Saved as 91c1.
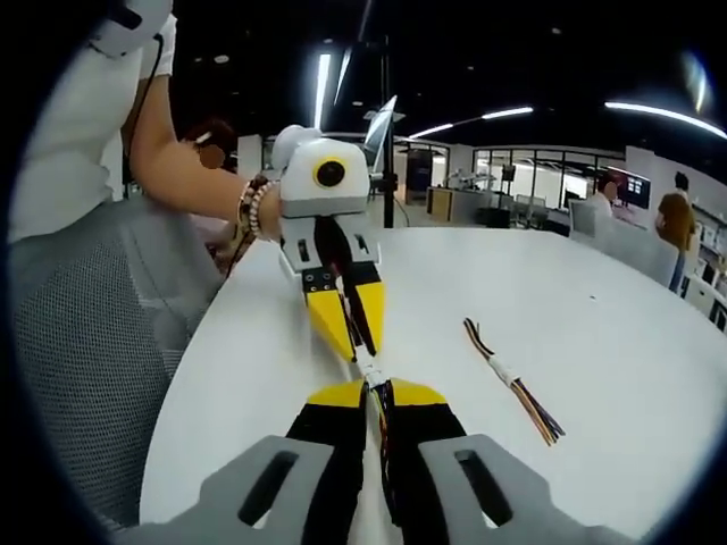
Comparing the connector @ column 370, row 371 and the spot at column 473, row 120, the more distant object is the spot at column 473, row 120.
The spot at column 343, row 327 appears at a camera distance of 0.146 m.
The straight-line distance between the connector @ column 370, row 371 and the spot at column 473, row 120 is 6.379 m.
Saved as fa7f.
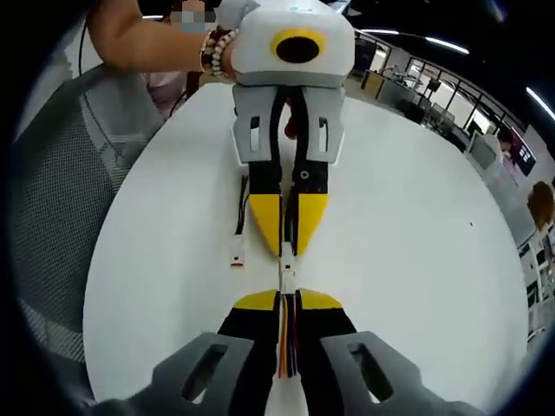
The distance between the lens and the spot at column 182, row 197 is 0.168 m.
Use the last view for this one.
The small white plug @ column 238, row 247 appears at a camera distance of 0.145 m.
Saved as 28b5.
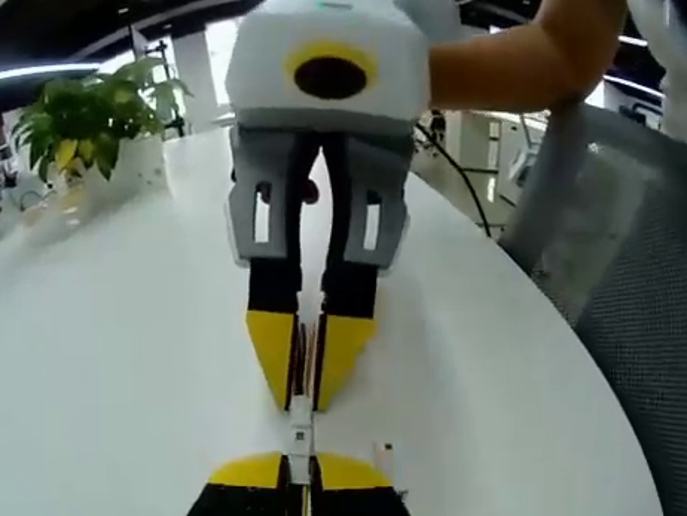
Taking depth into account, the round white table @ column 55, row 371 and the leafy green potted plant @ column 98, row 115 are 0.493 m apart.
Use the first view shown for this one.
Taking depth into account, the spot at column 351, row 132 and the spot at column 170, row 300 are 6.543 m apart.
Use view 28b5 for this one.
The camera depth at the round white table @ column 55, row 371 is 0.152 m.
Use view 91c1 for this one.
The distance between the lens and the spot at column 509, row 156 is 5.114 m.
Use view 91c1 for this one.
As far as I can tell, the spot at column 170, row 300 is 0.229 m from the camera.
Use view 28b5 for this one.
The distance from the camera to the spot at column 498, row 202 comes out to 2.591 m.
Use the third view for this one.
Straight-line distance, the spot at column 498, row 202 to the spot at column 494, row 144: 1.222 m.
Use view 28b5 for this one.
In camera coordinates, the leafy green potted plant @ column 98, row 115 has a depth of 0.404 m.
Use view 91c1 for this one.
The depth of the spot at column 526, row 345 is 0.207 m.
